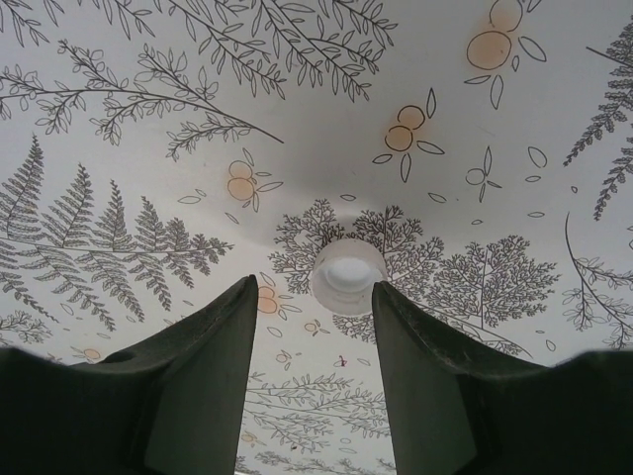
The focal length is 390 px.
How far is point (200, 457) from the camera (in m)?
0.08
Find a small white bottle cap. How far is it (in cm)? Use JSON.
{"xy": [348, 266], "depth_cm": 15.2}
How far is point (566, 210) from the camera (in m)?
0.14
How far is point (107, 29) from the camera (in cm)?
12.2
